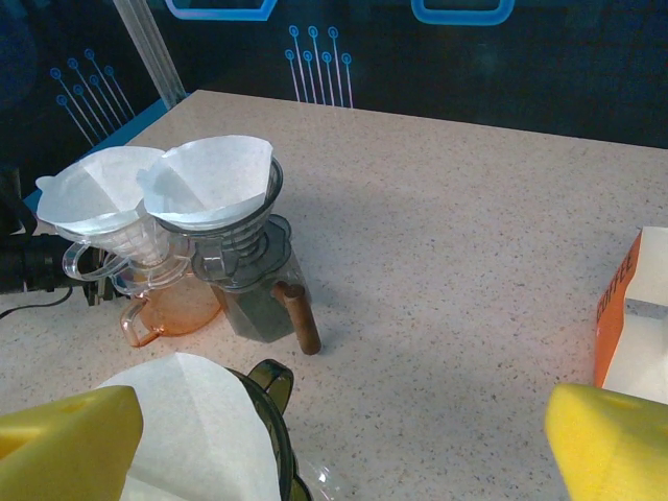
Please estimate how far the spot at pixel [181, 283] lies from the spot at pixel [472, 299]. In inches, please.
12 in
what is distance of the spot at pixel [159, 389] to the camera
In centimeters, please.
20 cm
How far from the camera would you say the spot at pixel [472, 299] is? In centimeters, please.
42 cm
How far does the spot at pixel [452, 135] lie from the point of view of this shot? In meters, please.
0.62 m
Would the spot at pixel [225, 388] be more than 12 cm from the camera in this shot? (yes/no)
yes
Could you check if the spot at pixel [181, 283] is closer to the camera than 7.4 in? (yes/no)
no
